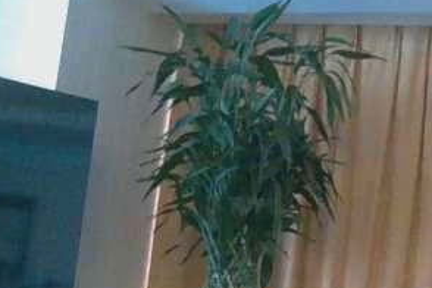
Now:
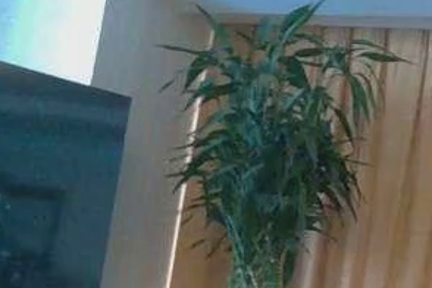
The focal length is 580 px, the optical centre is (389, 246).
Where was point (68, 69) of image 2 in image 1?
[31, 74]
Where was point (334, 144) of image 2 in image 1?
[309, 144]
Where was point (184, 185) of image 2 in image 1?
[156, 190]
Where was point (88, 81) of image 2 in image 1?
[53, 86]
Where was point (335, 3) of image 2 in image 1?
[306, 0]
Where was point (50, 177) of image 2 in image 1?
[16, 185]
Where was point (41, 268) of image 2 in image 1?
[10, 279]
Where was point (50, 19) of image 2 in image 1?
[12, 23]
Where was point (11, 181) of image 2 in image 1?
out of view
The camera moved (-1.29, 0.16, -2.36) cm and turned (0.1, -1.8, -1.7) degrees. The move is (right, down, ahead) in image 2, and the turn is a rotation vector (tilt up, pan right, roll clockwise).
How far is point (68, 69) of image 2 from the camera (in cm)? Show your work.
In image 1: (31, 74)
Lens distortion: too large to triangulate
Depth ~ 235.8 cm
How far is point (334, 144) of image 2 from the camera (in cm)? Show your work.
In image 1: (309, 144)
Lens distortion: small
Without the rotation = (309, 144) rotated by (-0.1, 1.8, 1.7) degrees = (331, 143)
Shift in x = 331 - 334 = -3 px, too small to triangulate
Depth ~ 226.6 cm
